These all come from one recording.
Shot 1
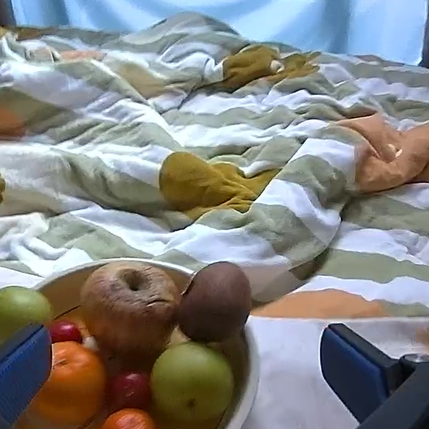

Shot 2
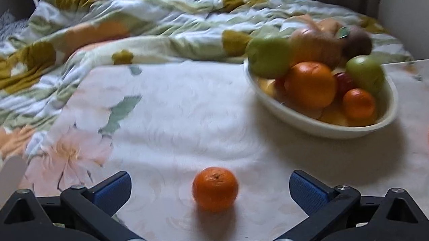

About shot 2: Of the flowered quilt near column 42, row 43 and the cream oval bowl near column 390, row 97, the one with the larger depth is the flowered quilt.
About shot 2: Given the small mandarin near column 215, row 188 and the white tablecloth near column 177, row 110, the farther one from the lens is the white tablecloth.
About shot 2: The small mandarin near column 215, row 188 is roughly 3.4 centimetres across.
